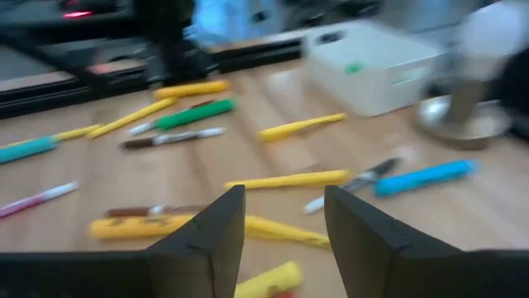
Is 'go right' good advice for getting the gripper to the pink marker @ (35, 199), judging by the camera view?
Answer:
no
If you cut the photo vertically between the yellow marker @ (270, 135) and the pink marker @ (35, 199), would the pink marker @ (35, 199) be on the right-hand piece?
Answer:
no
Would a line sliding down from the top of the photo reach the yellow marker @ (270, 135) before the pink marker @ (35, 199)?
Answer:
yes
